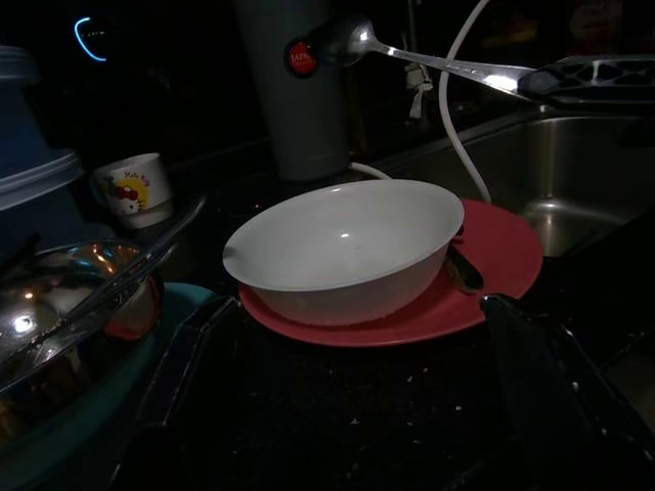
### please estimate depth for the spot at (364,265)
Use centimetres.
31.6

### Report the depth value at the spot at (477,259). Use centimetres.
29.5

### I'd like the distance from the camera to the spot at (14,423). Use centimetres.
15.0

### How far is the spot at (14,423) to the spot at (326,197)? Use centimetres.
24.4

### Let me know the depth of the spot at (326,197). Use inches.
13.4

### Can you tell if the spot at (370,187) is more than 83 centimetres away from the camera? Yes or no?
no

